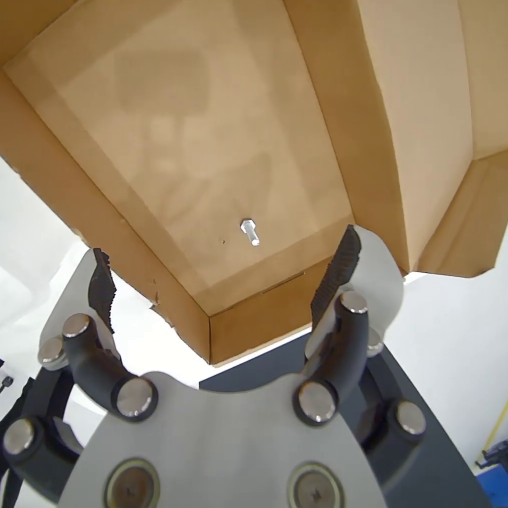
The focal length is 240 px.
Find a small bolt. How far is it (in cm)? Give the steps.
Pixel: (248, 232)
Endpoints: (243, 219), (259, 243)
Span in the image = √((259 - 243)² + (243 - 219)²) = 29 px
Physical span ≈ 2.9 cm
Distance = focal length × physical span / span in the image = 240 × 2.9 / 29 = 24.0 cm
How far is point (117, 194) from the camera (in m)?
0.218
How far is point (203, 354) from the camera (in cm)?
24.2
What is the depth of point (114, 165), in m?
0.206
